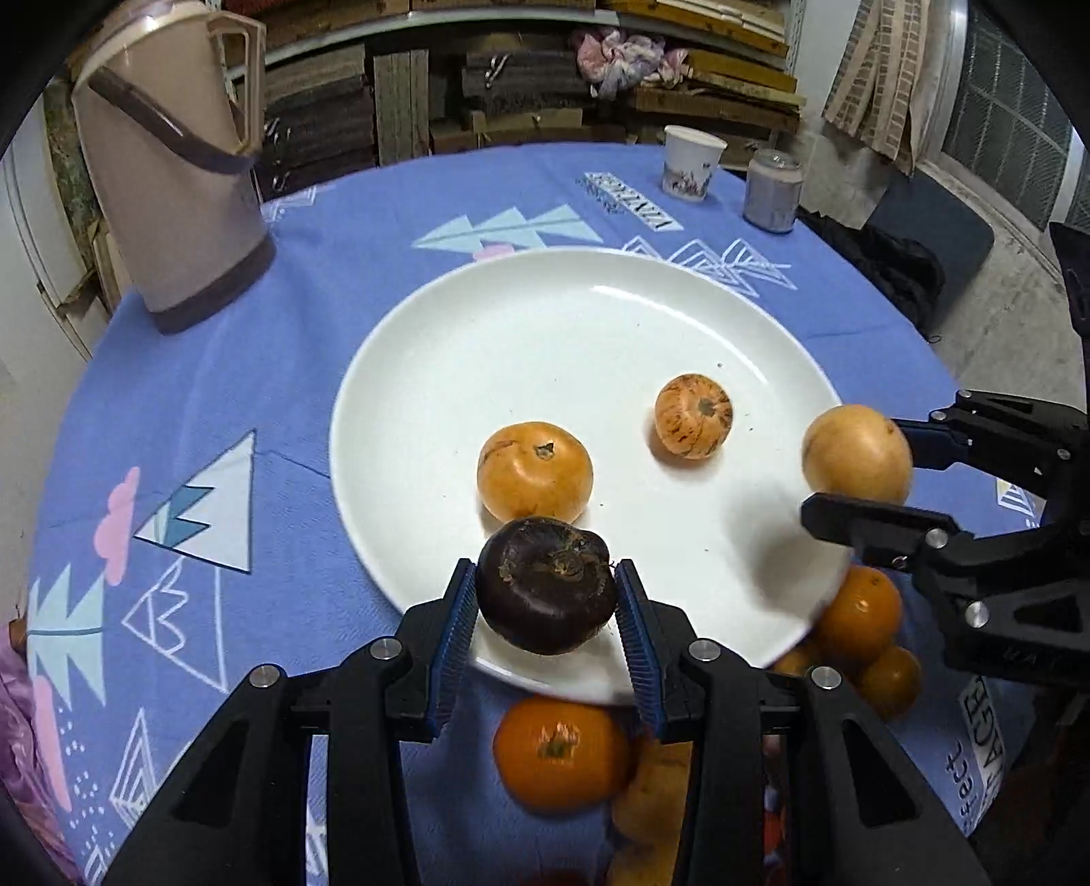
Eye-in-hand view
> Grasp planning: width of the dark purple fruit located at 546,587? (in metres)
roughly 0.037 metres
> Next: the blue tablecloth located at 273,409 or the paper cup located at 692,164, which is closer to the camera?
The blue tablecloth is closer to the camera.
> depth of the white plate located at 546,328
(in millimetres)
The depth is 243 millimetres.
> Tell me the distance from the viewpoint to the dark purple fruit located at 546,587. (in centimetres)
10.5 centimetres or so.
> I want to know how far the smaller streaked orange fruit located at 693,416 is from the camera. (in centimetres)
Close to 17.7 centimetres.
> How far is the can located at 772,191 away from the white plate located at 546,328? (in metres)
About 0.335 metres.
